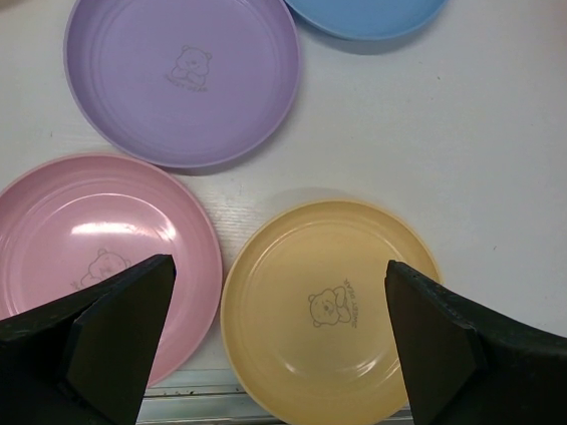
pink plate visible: yes
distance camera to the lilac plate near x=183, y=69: 36.3cm
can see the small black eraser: no
